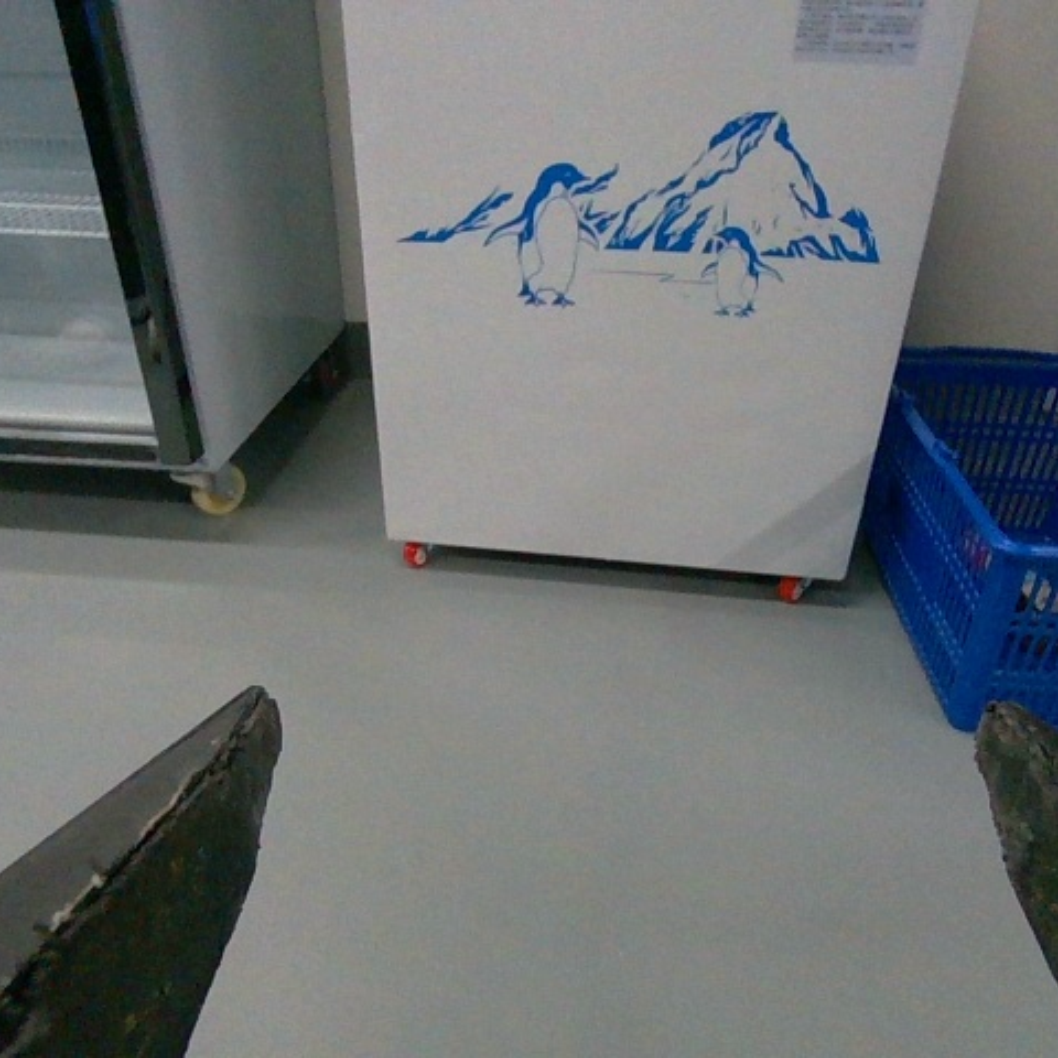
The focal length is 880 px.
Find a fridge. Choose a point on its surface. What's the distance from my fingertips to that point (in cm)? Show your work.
Where the fingertips would meet: at (626, 727), depth ~ 10.2 cm
Fridge: at (644, 214), depth ~ 75.5 cm
Ahead = object depth - fingertip depth = 75.5 - 10.2 = 65.3 cm
Right of the fingertips ~ 7.4 cm
Down from the fingertips ~ -30.2 cm
Straight-line distance = sqrt(ahead**2 + right**2 + down**2) = sqrt(65.3**2 + 7.4**2 + (-30.2)**2) = 72.3 cm
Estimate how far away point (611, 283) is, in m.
0.79
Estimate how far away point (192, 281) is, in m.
0.84
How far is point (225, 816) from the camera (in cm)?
8.5
